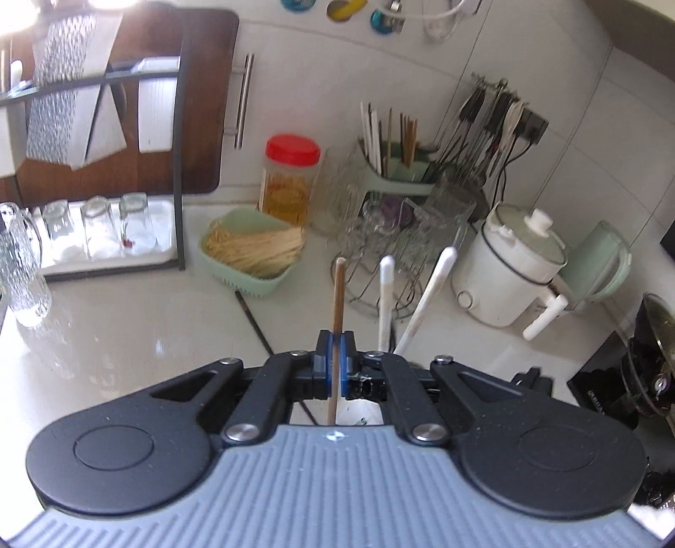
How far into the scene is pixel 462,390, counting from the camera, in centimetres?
8.1 centimetres

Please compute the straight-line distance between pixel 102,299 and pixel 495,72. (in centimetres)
89.1 centimetres

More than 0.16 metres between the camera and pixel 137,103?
yes

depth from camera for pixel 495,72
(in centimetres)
55.8 centimetres

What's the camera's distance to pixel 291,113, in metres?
0.501 metres

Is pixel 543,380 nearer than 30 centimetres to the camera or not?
yes

